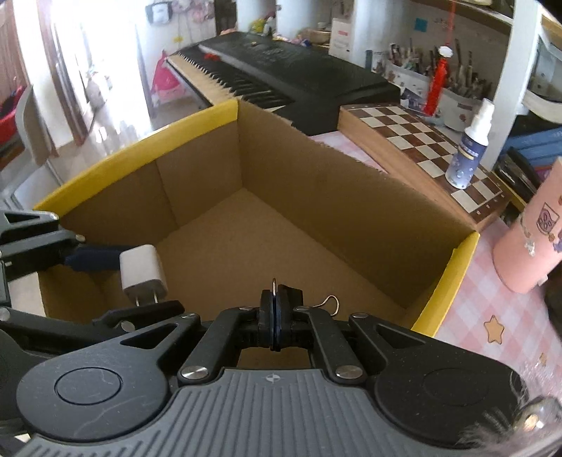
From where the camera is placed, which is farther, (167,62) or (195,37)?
(195,37)

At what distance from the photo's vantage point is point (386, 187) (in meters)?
0.16

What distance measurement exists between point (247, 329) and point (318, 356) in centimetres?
3.4

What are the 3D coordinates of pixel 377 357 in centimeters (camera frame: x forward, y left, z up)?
(6.2, -2.9, -3.4)

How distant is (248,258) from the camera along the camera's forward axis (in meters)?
0.25

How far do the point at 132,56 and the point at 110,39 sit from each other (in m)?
0.41

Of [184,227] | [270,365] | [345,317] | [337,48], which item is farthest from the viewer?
[337,48]

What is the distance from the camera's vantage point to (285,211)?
271mm

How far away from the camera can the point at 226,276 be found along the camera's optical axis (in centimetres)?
24.1

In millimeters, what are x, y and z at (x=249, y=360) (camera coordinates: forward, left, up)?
(191, 17, -101)

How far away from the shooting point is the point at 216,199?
0.956 feet

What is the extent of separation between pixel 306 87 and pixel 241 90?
141mm

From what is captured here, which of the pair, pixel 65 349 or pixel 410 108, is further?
pixel 410 108

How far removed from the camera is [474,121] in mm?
203

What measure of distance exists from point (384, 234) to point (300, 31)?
0.92 meters

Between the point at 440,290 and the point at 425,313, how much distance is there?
0.02m

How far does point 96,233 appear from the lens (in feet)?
0.64

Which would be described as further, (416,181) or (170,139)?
(416,181)

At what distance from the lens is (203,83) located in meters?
0.56

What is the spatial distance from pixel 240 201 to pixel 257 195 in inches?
0.82

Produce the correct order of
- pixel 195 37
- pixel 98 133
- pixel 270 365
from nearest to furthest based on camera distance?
pixel 270 365, pixel 195 37, pixel 98 133

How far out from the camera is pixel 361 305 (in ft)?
0.72

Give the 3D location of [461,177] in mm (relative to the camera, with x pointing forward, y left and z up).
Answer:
(244, -223, 65)
